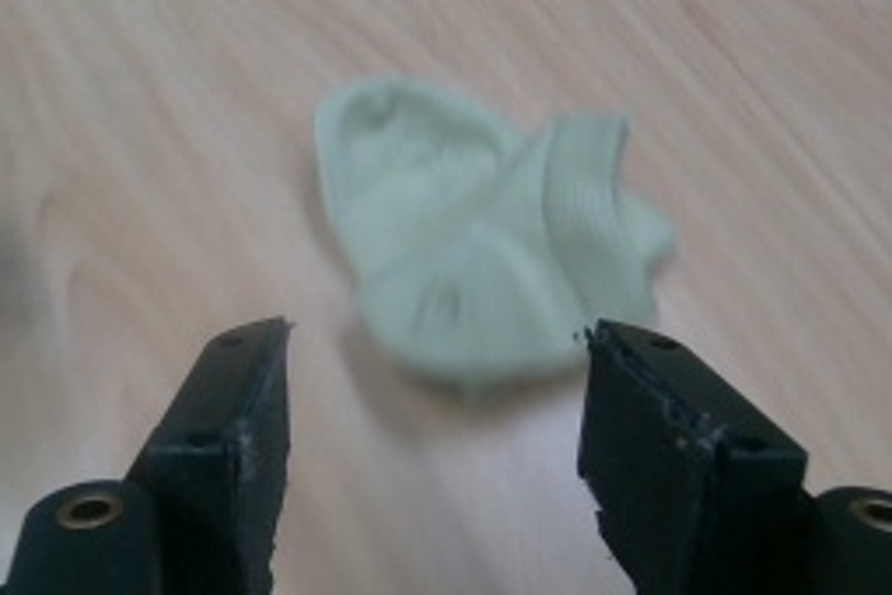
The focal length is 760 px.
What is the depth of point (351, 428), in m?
0.190
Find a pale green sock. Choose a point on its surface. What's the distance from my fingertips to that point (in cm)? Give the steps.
Where the fingertips would meet: at (422, 408), depth ≈ 11.2 cm
Pale green sock: at (501, 239), depth ≈ 20.3 cm
Ahead = object depth − fingertip depth = 20.3 − 11.2 = 9.1 cm
Right of the fingertips ≈ 2.9 cm
Down from the fingertips ≈ -3.8 cm
Distance = √(ahead² + right² + down²) = √(9.1² + 2.9² + (-3.8)²) = 10.3 cm
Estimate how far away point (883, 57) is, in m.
0.252
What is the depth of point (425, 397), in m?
0.195
